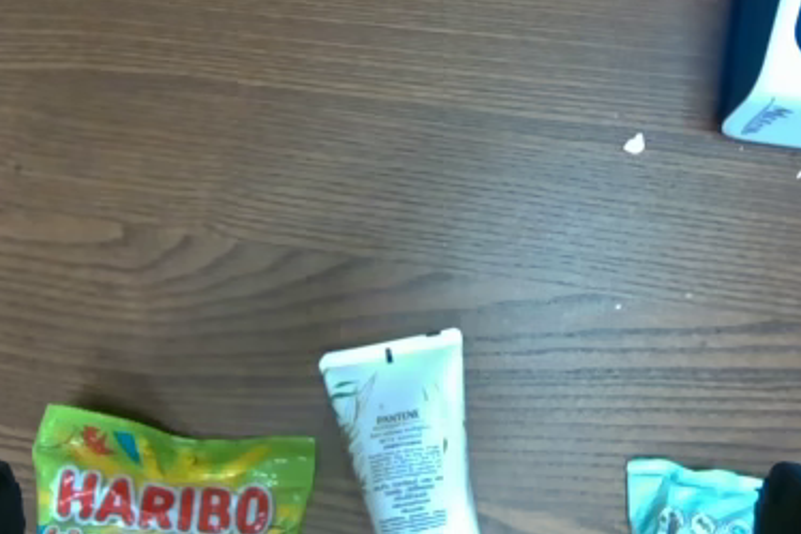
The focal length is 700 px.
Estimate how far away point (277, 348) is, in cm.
38.6
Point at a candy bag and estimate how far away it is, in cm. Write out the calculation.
Pixel: (168, 511)
Opposite edges: (39, 523), (300, 523)
Size in pixels = 300 - 39 = 261 px
Actual size ~ 12.9 cm
Depth = focal length * actual size / size in pixels = 700 * 12.9 / 261 = 34.6 cm
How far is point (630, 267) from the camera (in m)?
0.38
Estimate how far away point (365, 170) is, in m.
0.39
